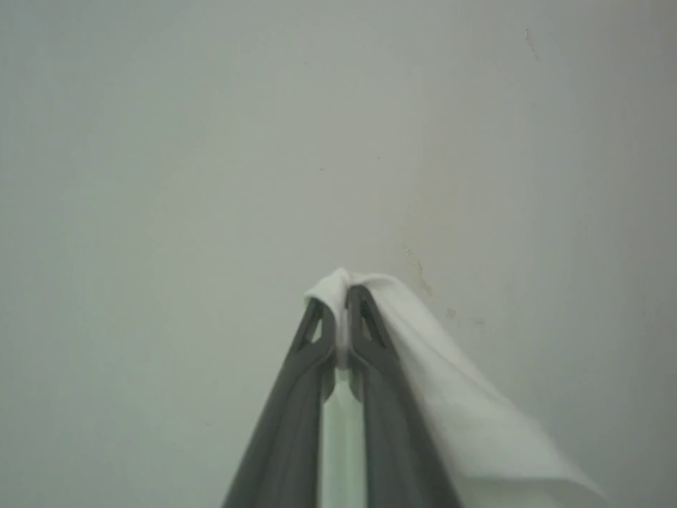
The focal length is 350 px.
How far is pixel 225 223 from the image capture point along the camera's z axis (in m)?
0.331

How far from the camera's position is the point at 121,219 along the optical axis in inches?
13.12

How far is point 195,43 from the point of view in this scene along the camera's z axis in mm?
342

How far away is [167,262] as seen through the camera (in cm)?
32.9

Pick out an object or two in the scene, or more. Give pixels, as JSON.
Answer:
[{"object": "garment", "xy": [468, 425]}, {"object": "pale wall", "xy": [185, 140]}]
